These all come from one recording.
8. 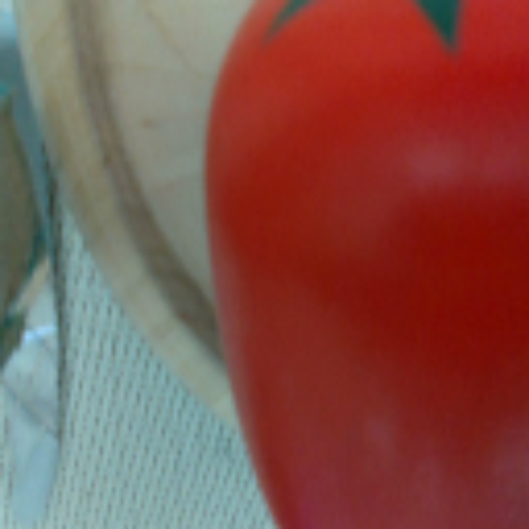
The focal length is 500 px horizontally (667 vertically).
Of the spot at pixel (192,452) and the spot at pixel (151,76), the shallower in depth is the spot at pixel (151,76).
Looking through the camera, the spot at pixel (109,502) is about 13.7 centimetres away.
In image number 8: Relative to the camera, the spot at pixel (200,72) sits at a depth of 9.0 centimetres.
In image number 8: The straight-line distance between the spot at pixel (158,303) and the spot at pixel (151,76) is 3.2 centimetres.
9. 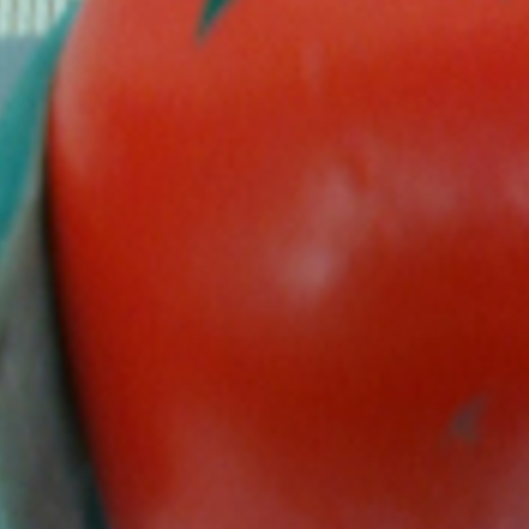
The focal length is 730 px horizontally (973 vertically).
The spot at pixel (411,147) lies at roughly 5.1 centimetres from the camera.
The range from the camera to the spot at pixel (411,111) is 5.1 centimetres.
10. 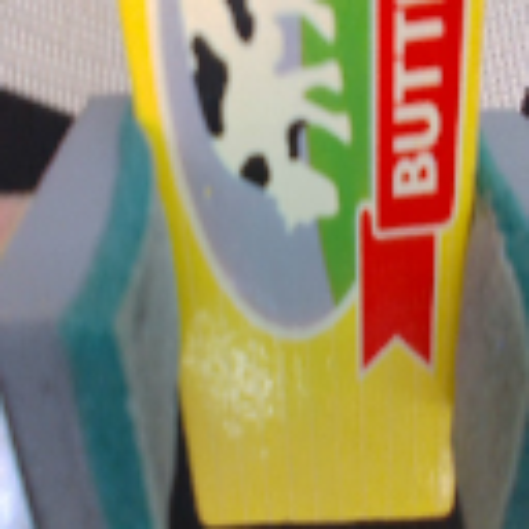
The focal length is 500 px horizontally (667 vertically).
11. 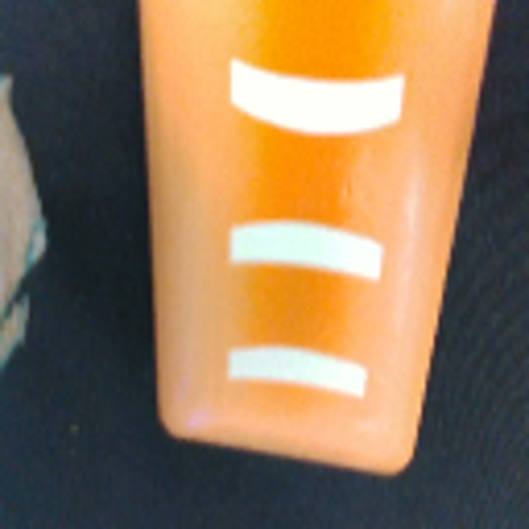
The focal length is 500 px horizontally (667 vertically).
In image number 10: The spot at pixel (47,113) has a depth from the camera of 17.0 centimetres.
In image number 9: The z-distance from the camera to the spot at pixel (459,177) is 5.1 centimetres.
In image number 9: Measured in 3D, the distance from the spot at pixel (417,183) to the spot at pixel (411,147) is 0.2 centimetres.
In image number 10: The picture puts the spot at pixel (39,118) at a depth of 17.1 centimetres.
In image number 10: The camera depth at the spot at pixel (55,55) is 16.7 centimetres.
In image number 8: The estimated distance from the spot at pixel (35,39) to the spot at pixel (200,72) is 2.7 centimetres.
